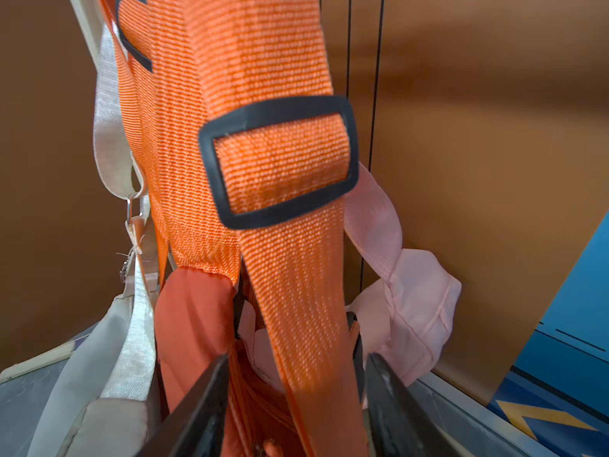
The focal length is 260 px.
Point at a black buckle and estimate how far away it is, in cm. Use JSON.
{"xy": [258, 115], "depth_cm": 6.7}
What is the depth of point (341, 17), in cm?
27.3
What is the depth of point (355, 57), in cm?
28.0
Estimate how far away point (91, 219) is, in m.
0.485
